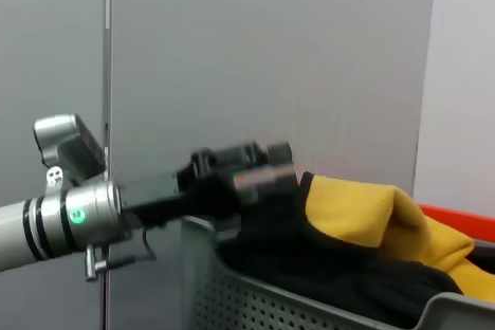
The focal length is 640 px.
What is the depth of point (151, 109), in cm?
74.9
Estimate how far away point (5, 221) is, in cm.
51.3
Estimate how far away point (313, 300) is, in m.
0.498
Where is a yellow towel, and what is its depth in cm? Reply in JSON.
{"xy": [364, 215], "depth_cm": 51.8}
